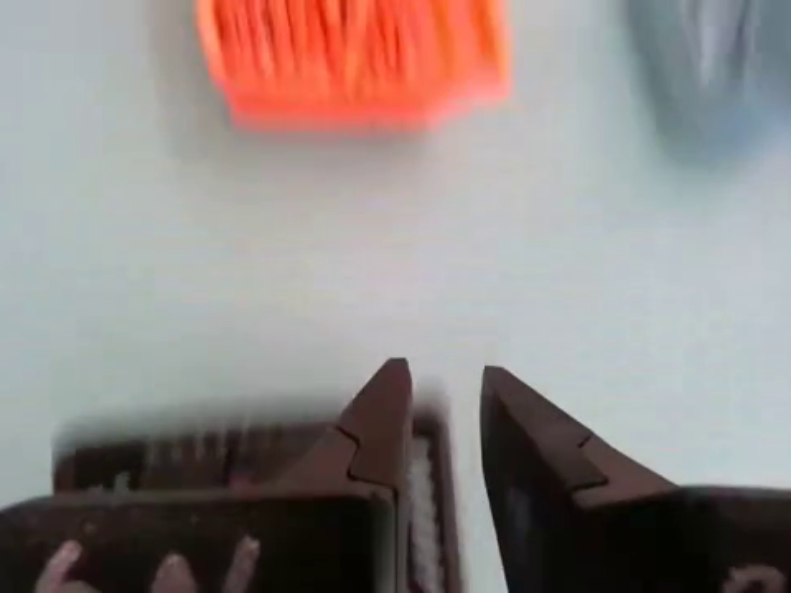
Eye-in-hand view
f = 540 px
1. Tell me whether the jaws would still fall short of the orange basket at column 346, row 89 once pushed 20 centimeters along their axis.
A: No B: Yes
A
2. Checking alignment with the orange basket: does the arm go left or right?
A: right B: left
B
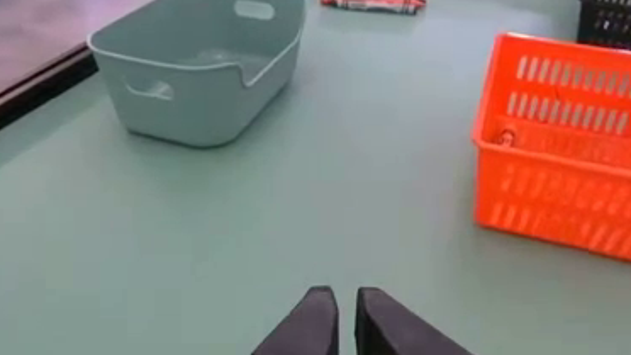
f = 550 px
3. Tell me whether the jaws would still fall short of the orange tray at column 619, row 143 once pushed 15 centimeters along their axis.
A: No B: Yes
B
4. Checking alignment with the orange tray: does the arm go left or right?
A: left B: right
B
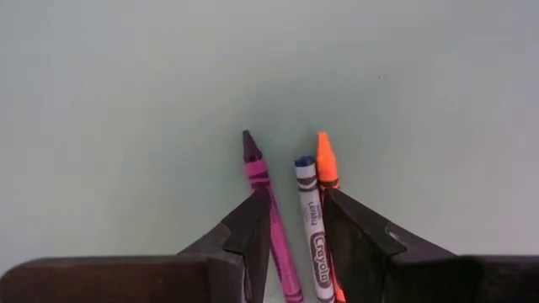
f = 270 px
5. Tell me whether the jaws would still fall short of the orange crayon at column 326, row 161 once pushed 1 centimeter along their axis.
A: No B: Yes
B
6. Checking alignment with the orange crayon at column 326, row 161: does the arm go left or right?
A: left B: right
B
